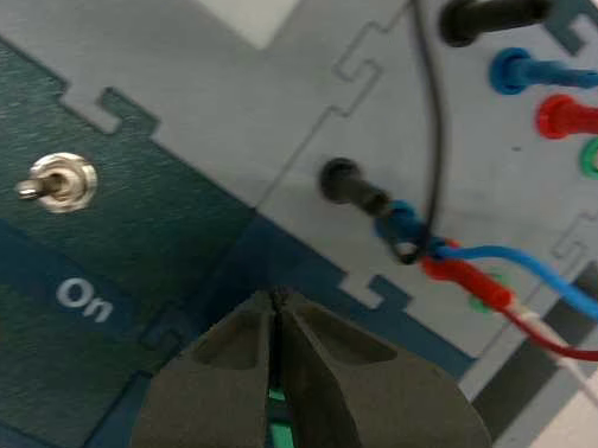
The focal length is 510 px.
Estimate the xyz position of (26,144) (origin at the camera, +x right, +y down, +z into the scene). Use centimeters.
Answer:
(-7.3, -2.2, 12.8)

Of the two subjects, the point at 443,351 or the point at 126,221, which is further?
the point at 443,351

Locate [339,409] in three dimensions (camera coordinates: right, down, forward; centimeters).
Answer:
(0.6, 2.9, 7.9)

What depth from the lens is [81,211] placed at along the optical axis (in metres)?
0.14

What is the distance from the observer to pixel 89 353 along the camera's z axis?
0.490 feet

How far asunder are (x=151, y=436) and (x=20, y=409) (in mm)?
107

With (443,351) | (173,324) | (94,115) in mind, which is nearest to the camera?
(94,115)

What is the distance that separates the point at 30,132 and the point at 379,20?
0.333ft

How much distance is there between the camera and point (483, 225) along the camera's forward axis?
0.569 ft

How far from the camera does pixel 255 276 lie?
0.16m

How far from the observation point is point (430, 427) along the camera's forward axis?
0.07 meters

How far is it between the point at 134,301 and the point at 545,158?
0.454ft

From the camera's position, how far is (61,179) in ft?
0.43

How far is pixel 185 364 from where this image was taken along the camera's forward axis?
0.285 ft

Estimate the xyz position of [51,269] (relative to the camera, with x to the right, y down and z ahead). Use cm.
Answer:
(-7.2, 1.3, 13.9)

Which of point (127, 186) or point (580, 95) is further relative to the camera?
point (580, 95)

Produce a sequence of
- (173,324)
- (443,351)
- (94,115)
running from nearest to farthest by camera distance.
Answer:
(94,115), (173,324), (443,351)

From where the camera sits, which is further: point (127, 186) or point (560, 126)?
point (560, 126)

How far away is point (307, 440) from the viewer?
0.11 metres

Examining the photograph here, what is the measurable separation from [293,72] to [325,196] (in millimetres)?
38

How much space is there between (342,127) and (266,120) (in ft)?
0.08

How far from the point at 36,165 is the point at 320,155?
0.265ft

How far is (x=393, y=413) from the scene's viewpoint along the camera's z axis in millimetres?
76
